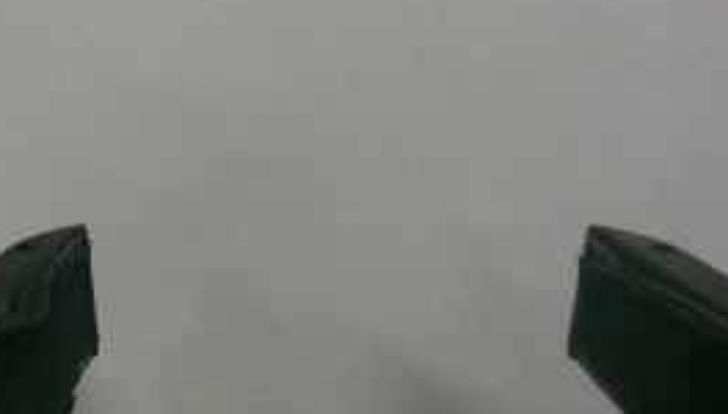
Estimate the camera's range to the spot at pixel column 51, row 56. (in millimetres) Roughly 150 millimeters.
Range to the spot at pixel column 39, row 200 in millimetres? 127 millimeters from the camera.
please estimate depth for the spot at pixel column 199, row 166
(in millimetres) The spot at pixel column 199, row 166 sits about 141 millimeters away.
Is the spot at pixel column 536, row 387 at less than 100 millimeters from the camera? no
